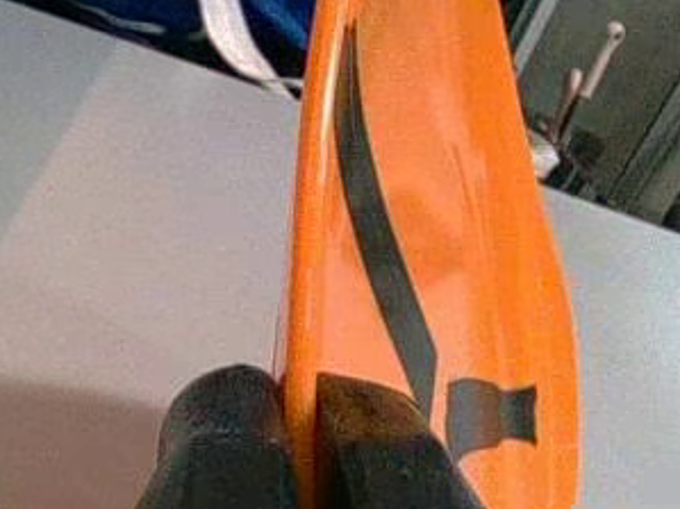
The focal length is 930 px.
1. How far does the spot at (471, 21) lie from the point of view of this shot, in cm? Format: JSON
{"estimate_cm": 19.4}
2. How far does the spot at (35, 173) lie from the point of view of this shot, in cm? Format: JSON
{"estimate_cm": 43.2}
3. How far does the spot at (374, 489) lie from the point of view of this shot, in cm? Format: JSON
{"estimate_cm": 7.1}
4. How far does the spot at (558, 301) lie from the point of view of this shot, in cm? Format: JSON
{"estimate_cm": 26.7}
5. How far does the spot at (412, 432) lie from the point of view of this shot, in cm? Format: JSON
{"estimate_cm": 7.9}
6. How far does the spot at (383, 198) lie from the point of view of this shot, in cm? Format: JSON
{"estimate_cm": 15.6}
